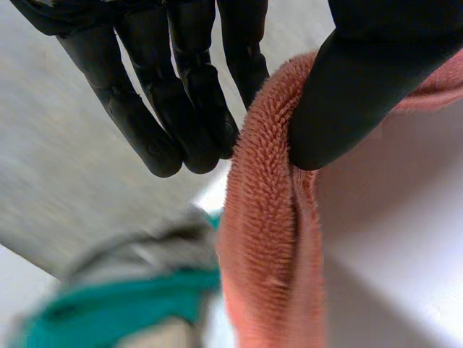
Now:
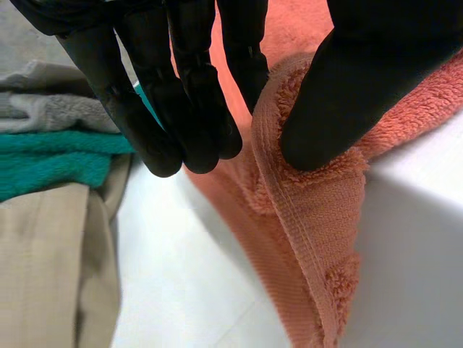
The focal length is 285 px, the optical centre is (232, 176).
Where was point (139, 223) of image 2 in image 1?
out of view
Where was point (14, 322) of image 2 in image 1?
out of view
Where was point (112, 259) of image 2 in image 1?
out of view
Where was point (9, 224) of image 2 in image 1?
out of view
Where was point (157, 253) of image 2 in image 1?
out of view
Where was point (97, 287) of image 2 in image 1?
out of view
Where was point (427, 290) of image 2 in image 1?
out of view
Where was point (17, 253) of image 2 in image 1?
out of view
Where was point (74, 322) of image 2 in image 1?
out of view
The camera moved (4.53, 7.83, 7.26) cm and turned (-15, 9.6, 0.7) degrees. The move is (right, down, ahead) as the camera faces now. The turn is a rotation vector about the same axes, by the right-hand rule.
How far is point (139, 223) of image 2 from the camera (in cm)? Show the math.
Match in image 1: out of view, so can't triangulate
Estimated depth ~ 24.1 cm
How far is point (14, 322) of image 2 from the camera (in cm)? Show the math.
Match in image 1: out of view, so can't triangulate
Estimated depth ~ 17.2 cm
